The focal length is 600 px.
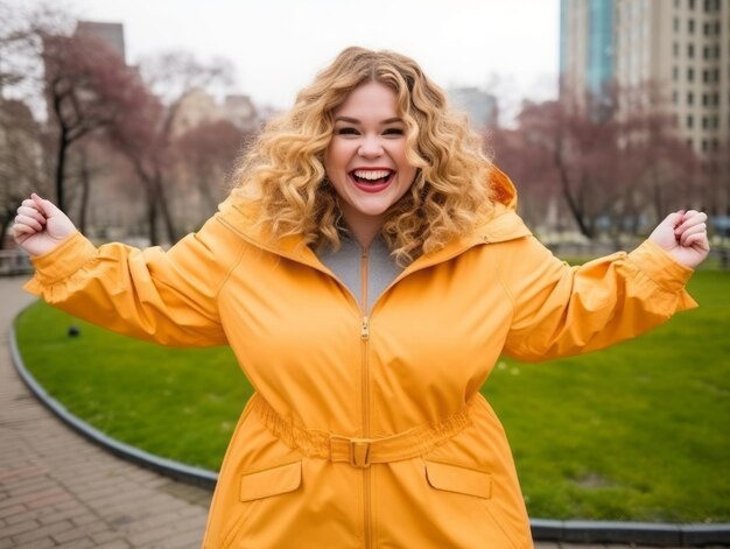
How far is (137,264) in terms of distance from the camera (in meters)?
2.08

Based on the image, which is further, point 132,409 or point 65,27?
point 65,27

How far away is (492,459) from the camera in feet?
6.72

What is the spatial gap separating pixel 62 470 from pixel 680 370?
7.85m

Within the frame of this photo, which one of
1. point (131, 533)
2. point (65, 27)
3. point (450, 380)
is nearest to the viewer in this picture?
point (450, 380)

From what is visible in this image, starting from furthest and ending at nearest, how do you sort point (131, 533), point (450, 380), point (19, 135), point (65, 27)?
1. point (19, 135)
2. point (65, 27)
3. point (131, 533)
4. point (450, 380)

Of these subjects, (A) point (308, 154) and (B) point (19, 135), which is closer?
(A) point (308, 154)

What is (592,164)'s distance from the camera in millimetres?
33875

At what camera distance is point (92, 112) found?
79.9 feet

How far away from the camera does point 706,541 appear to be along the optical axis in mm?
4207

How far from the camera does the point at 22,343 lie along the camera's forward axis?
11.6m

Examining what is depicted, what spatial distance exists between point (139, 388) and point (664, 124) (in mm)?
35755

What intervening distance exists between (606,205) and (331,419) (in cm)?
4360

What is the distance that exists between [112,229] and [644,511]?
76.9m

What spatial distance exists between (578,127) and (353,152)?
117 ft

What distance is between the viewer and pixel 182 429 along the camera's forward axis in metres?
6.44

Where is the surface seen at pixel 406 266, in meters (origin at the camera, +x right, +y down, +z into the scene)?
(0.15, -0.03, 2.12)

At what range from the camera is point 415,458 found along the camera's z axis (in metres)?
1.94

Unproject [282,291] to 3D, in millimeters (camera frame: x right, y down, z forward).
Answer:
(-275, 58, 2006)

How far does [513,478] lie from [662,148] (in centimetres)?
3743

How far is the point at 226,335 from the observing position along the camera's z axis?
6.98 feet

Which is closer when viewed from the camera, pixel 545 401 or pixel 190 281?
pixel 190 281

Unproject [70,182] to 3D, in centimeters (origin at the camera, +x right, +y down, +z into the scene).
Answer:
(-2039, -638, 4159)
